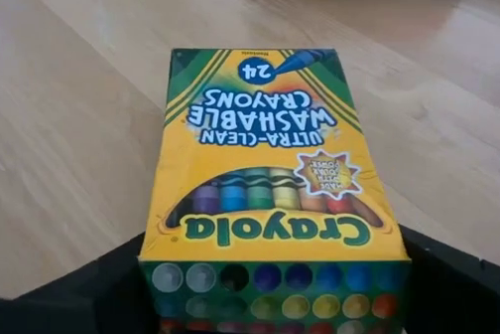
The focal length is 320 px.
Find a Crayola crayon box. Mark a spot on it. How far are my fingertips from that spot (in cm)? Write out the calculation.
Where the fingertips would meet: pixel (274, 231), depth: about 10.9 cm
Crayola crayon box: pixel (273, 257), depth: about 7.1 cm
Forward = object depth - fingertip depth = 7.1 - 10.9 = -3.8 cm
Right of the fingertips: about -0.4 cm
Down from the fingertips: about 0.0 cm
Straight-line distance = sqrt(forward^2 + right^2 + down^2) = sqrt((-3.8)^2 + (-0.4)^2 + 0.0^2) = 3.8 cm
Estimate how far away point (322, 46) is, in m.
0.19
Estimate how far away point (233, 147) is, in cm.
9.2
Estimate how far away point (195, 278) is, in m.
0.07
